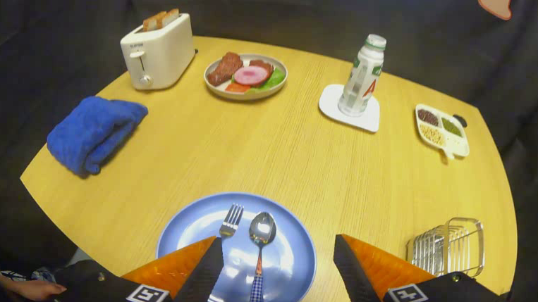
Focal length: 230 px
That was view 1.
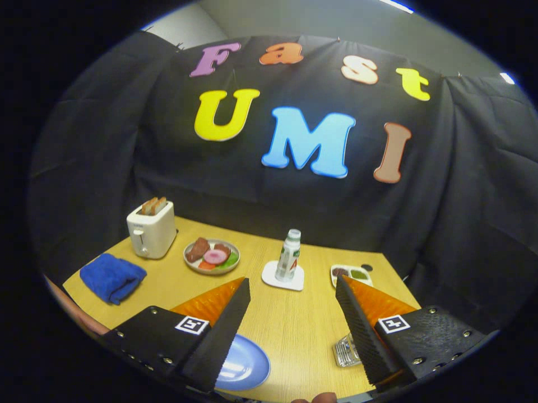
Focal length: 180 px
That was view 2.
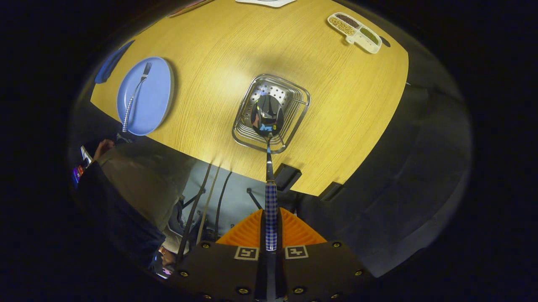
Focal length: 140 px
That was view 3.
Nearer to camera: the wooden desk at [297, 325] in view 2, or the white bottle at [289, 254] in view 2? wooden desk
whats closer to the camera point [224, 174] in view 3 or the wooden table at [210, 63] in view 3 wooden table at [210, 63] in view 3
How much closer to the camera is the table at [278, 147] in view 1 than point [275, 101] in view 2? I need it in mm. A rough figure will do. 224
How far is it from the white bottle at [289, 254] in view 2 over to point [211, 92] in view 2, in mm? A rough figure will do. 799
